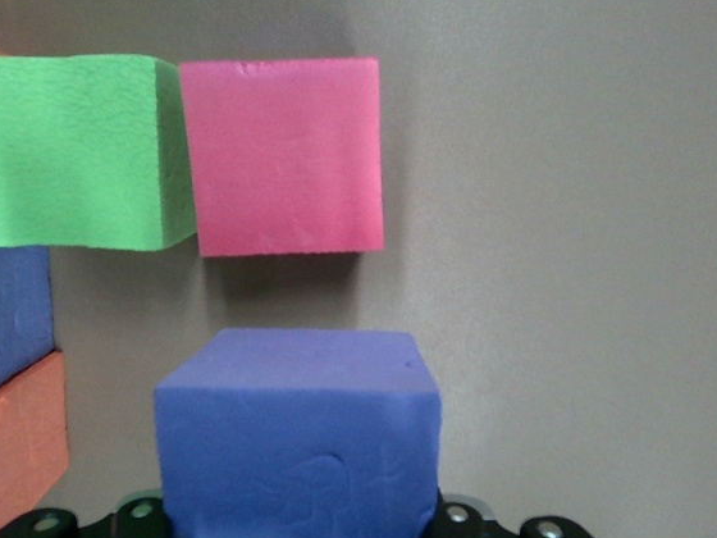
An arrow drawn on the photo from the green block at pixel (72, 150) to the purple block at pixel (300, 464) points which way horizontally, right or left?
right
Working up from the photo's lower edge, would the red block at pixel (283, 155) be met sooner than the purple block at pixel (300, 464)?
no
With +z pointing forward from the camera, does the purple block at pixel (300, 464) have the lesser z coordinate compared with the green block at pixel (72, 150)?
yes
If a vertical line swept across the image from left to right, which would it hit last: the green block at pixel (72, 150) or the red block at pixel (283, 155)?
the red block
